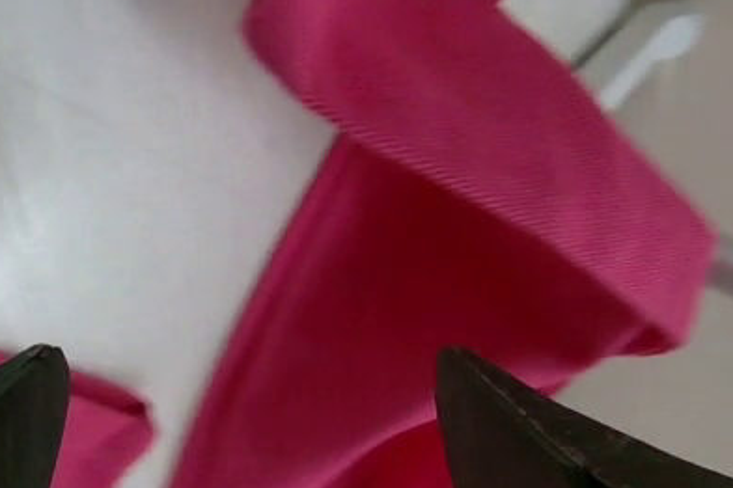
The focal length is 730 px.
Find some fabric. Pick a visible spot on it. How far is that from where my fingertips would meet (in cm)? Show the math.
Where the fingertips would meet: at (248, 358), depth ≈ 14.9 cm
Fabric: at (472, 235), depth ≈ 26.6 cm
Forward = object depth - fingertip depth = 26.6 - 14.9 = 11.7 cm
Right of the fingertips ≈ 7.7 cm
Down from the fingertips ≈ -3.2 cm
Total distance = √(forward² + right² + down²) = √(11.7² + 7.7² + (-3.2)²) = 14.4 cm
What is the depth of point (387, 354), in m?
0.255
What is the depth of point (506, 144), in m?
0.187
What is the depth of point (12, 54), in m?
0.151
